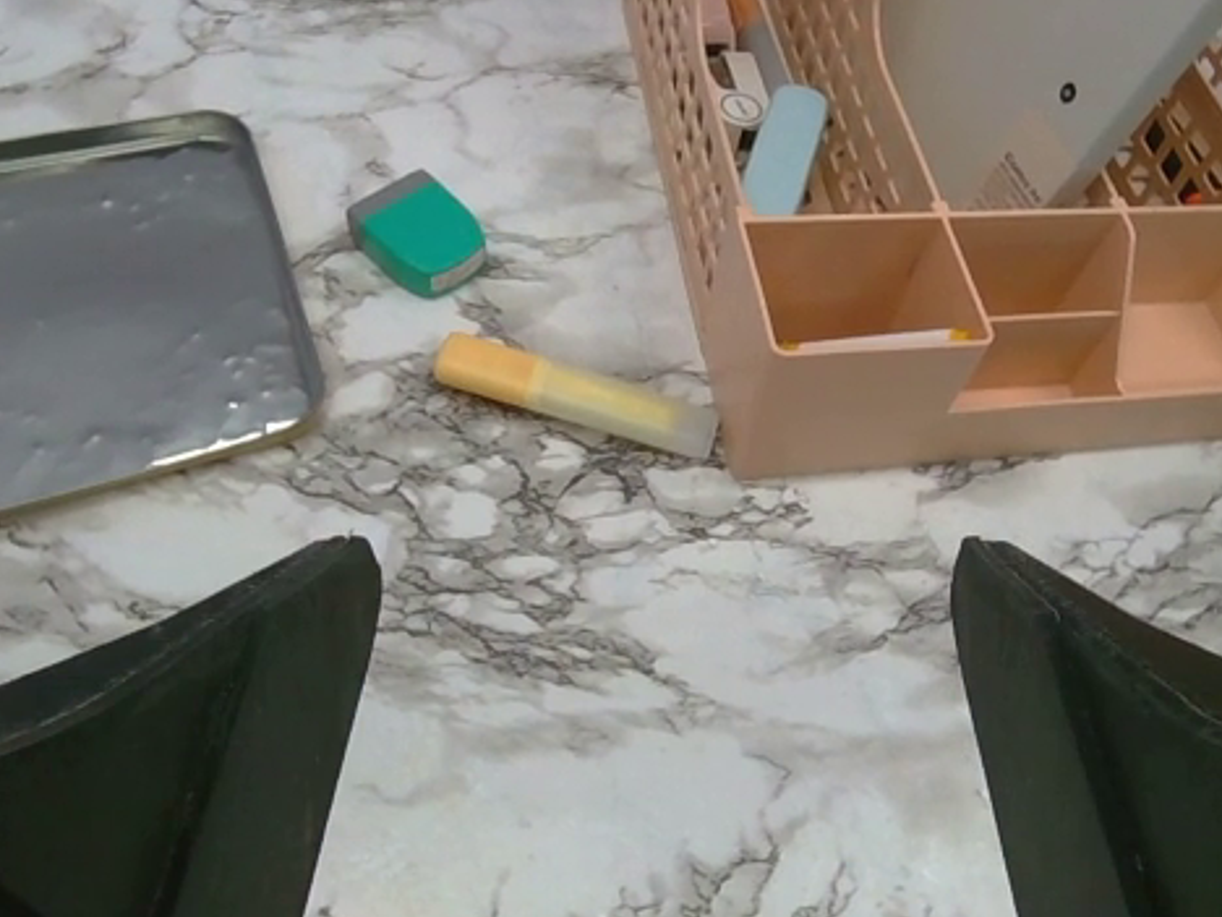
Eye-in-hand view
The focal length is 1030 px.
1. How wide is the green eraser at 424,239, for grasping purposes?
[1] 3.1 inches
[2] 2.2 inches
[2] 2.2 inches
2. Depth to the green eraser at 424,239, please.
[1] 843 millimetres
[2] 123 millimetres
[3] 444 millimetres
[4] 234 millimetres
[3] 444 millimetres
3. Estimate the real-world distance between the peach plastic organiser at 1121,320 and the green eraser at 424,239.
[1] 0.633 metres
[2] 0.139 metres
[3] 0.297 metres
[3] 0.297 metres
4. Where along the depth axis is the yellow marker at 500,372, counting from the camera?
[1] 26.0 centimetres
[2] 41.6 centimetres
[2] 41.6 centimetres
